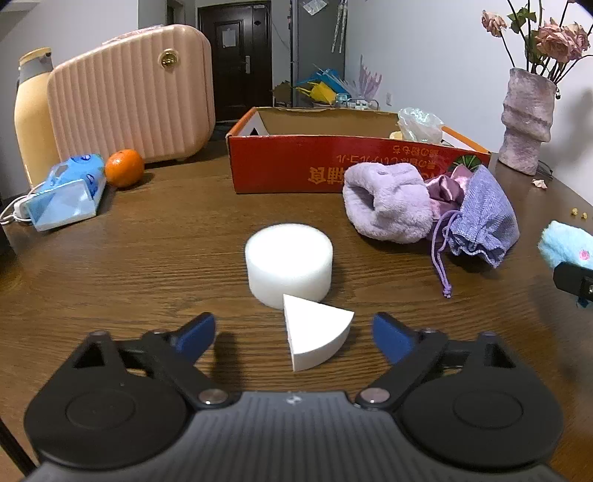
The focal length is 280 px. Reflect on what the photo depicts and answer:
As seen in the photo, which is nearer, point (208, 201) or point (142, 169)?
point (208, 201)

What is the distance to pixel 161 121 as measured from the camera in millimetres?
364

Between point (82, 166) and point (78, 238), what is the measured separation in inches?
4.90

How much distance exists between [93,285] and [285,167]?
22.7cm

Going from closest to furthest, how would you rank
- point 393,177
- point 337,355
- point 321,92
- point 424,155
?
point 337,355 < point 393,177 < point 424,155 < point 321,92

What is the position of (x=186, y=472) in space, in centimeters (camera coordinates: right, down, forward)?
(-1.9, 4.0, 3.4)

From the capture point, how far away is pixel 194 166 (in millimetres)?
403

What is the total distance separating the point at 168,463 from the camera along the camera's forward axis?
0.116 feet

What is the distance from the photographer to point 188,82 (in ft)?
1.11

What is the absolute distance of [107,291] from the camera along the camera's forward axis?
188 mm

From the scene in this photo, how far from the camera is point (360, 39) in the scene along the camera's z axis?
73.76 inches

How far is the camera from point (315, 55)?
2.35 meters

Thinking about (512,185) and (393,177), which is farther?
(512,185)

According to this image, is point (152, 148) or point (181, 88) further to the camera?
point (152, 148)

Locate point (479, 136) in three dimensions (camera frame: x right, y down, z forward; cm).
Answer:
(71.7, -43.4, 84.2)

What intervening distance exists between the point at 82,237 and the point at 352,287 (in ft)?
0.96

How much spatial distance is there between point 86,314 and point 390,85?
194.5cm

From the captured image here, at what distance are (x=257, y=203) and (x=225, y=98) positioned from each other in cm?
457.2

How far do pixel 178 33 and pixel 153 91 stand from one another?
9.7 cm

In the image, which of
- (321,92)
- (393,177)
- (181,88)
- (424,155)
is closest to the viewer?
(393,177)

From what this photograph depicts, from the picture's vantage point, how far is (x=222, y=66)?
3.67 meters

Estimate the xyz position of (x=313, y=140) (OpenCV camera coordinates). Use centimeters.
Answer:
(1.9, -11.1, 27.4)

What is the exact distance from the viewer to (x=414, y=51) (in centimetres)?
115.6
